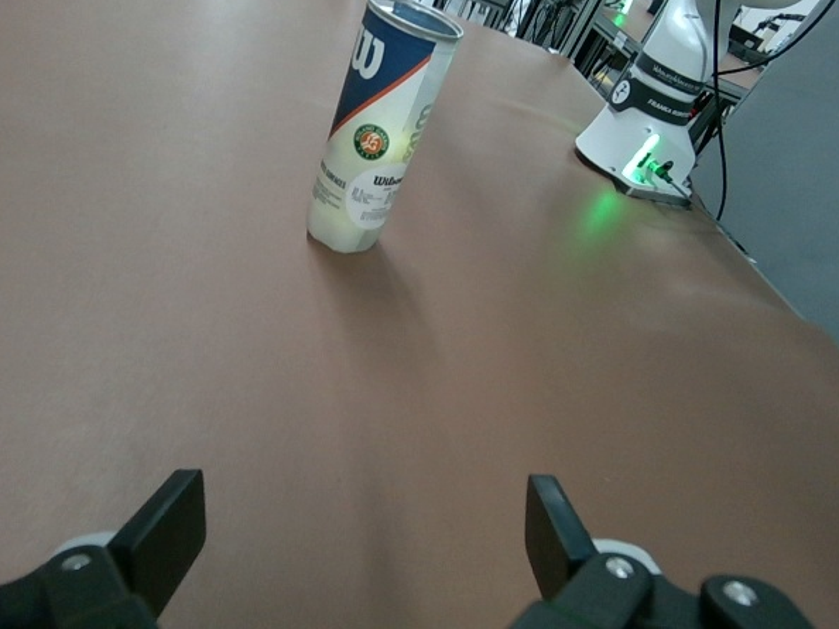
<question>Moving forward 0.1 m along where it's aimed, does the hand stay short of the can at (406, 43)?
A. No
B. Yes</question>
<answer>B</answer>
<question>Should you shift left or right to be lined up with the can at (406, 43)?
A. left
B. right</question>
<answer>B</answer>
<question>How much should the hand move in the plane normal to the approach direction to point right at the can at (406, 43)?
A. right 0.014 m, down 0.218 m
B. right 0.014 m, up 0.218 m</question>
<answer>B</answer>
